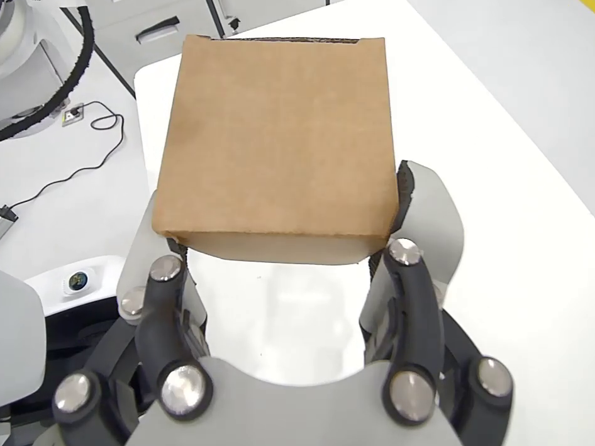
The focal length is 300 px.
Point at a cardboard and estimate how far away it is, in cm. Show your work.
Pixel: (278, 156)
Edge pixels: (164, 148), (393, 151)
Span in pixels = sqrt((393 - 164)^2 + (151 - 148)^2) = 229 px
Physical span ≈ 7.7 cm
Distance = focal length * physical span / span in pixels = 300 * 7.7 / 229 = 10.1 cm
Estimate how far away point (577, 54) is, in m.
1.401
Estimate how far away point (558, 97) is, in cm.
130.1
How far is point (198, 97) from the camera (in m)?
0.110
